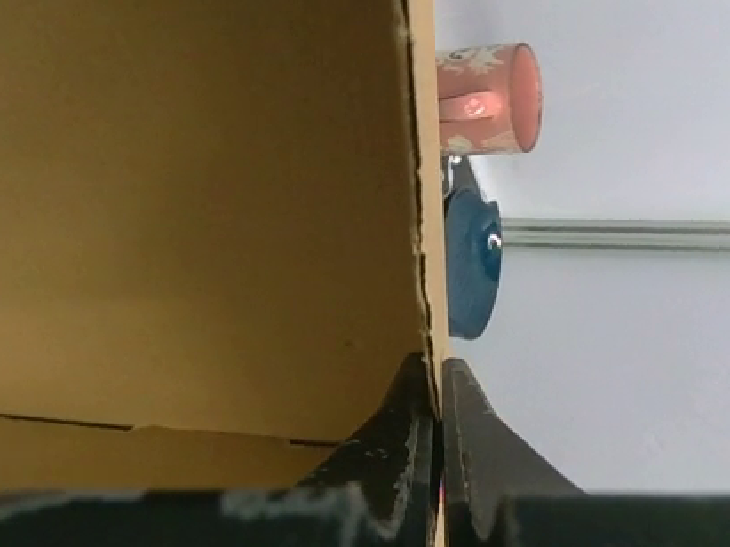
Prompt: How much distance lies between the surface at [690, 142] and the surface at [357, 343], point to point?
a: 29.0 cm b: 87.2 cm c: 41.8 cm d: 60.4 cm
Response: d

Prompt: How much distance lies between the surface at [237, 206] and the surface at [256, 187], point to point in cm?
Response: 0.9 cm

Prompt: How much distance lies between the surface at [610, 393] and the surface at [317, 171], point to point?
a: 25.3 cm b: 16.2 cm c: 39.6 cm d: 61.8 cm
Response: d

Prompt: the surface at [610, 393] or the surface at [317, 171] nearer to camera
a: the surface at [610, 393] b: the surface at [317, 171]
Response: b

Prompt: 150 cm: is the surface at [690, 142] farther than that from the camera?
a: Yes b: No
Response: b

